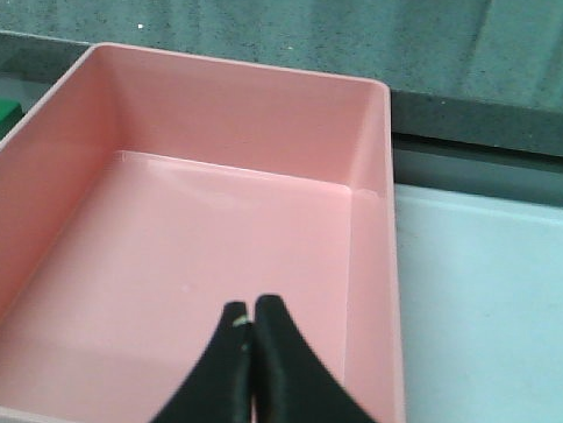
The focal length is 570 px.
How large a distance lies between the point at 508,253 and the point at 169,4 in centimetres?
38.7

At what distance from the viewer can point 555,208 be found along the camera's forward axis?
1.719 feet

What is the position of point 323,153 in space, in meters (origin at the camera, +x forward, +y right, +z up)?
(0.489, 0.036, 0.050)

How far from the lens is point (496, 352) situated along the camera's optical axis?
15.41 inches

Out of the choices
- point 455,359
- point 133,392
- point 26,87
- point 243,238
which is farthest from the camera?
point 26,87

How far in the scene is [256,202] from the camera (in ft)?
1.555

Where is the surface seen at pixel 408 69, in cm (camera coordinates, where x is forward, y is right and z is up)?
(49.5, 10.9, 12.2)

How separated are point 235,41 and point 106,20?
120 mm

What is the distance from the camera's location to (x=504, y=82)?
0.492 meters

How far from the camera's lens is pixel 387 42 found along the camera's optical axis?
53.8 cm

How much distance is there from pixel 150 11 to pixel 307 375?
518mm

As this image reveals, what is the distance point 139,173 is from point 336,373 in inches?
9.47

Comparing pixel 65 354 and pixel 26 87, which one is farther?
pixel 26 87

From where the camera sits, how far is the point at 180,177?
0.488m

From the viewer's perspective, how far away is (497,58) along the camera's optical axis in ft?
1.737

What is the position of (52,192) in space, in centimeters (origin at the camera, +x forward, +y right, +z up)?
(40.1, -16.3, 1.3)

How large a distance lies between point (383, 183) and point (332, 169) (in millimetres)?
137

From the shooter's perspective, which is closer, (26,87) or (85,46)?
(85,46)

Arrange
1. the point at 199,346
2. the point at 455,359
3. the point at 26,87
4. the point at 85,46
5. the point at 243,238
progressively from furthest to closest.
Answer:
the point at 26,87
the point at 85,46
the point at 243,238
the point at 455,359
the point at 199,346

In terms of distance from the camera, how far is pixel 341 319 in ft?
1.282

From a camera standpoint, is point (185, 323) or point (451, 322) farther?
point (451, 322)

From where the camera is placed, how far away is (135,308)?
374 mm

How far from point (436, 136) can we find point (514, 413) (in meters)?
0.221
